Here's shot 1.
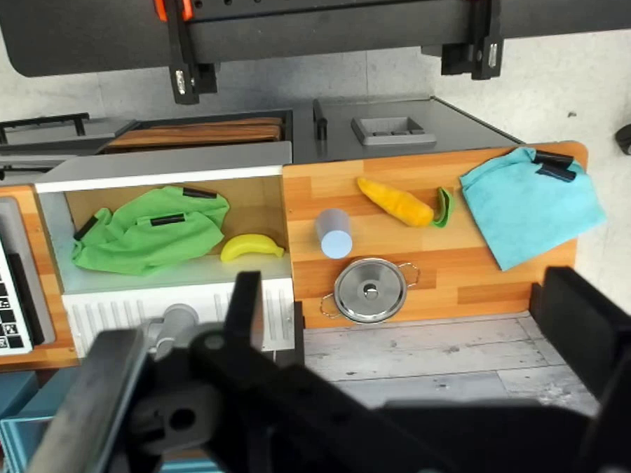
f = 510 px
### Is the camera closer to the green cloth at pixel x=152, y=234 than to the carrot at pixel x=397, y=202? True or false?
False.

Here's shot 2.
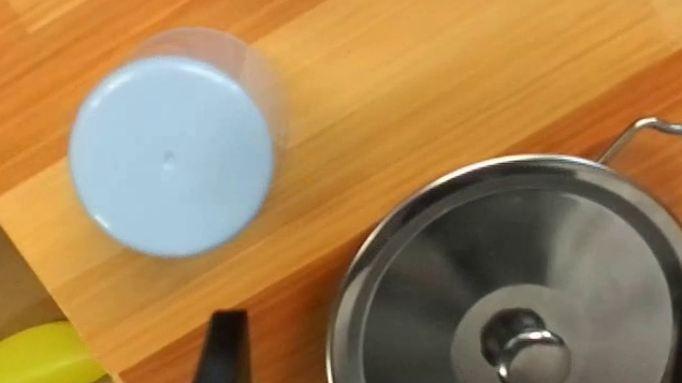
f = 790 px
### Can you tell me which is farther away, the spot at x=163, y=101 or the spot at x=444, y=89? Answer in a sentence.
In this photo, of the spot at x=163, y=101 and the spot at x=444, y=89, the more distant one is the spot at x=444, y=89.

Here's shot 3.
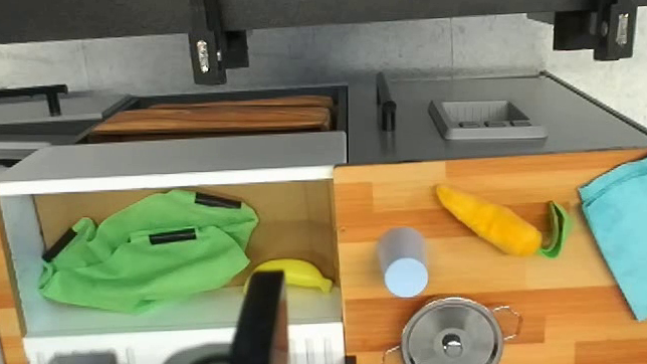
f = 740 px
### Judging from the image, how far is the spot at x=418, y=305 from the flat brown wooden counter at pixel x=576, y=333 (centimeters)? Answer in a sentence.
Taking depth into account, the spot at x=418, y=305 and the flat brown wooden counter at pixel x=576, y=333 are 15.9 centimetres apart.

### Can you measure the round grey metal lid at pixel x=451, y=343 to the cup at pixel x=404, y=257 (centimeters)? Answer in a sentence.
A straight line from the round grey metal lid at pixel x=451, y=343 to the cup at pixel x=404, y=257 would be 12.2 centimetres long.

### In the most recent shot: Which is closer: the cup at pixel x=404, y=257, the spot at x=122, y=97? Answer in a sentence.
Out of the cup at pixel x=404, y=257 and the spot at x=122, y=97, closest to the camera is the cup at pixel x=404, y=257.

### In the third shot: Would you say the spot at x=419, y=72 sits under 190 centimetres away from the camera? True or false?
True.

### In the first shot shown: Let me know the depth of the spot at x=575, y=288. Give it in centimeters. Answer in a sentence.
The camera is separated from the spot at x=575, y=288 by 13.3 centimetres.

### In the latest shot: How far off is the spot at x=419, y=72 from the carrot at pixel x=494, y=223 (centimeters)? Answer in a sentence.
The vector from the carrot at pixel x=494, y=223 to the spot at x=419, y=72 has a length of 62.2 centimetres.

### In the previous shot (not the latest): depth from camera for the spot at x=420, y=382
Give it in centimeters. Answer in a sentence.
In camera coordinates, the spot at x=420, y=382 has a depth of 21.1 centimetres.

